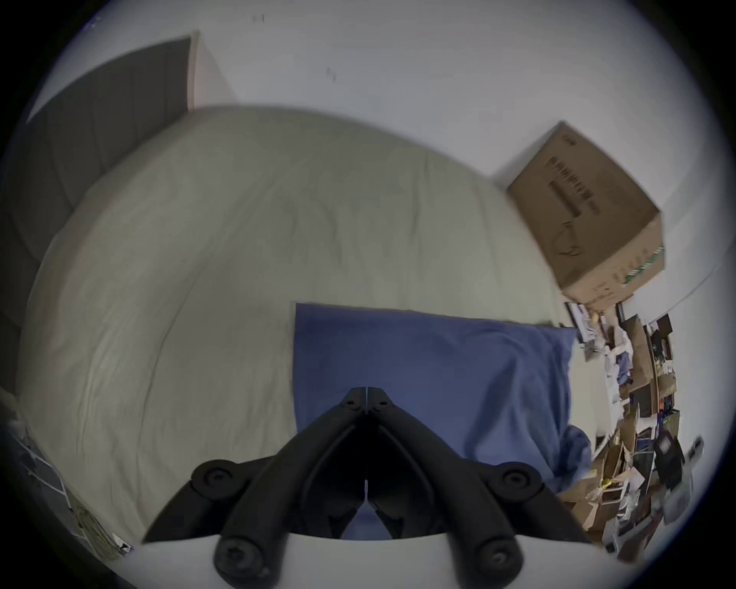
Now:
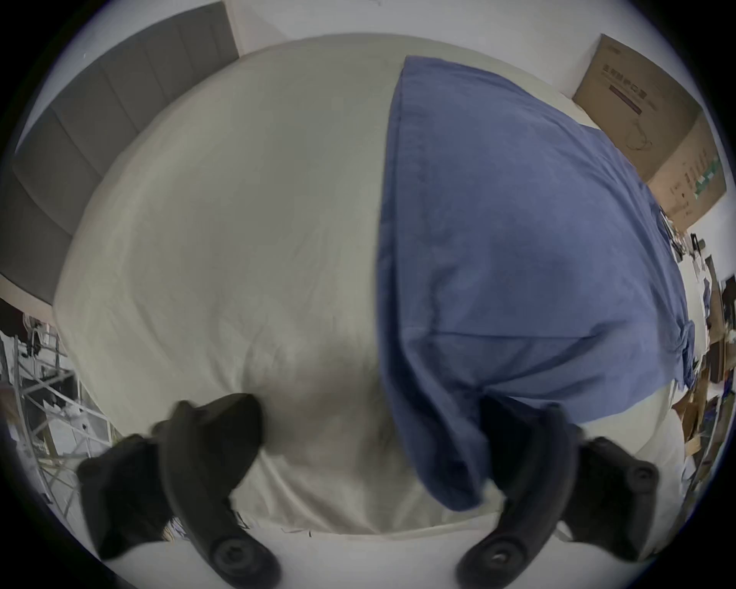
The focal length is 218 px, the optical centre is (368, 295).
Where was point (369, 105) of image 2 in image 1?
[253, 378]
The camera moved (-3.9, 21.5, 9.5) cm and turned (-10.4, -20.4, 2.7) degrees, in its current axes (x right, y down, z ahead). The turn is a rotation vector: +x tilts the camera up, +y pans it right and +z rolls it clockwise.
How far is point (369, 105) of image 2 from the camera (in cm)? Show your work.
Same point in image 1: (253, 378)
Lens distortion: too large to triangulate
Estimated depth ≈ 14.2 cm
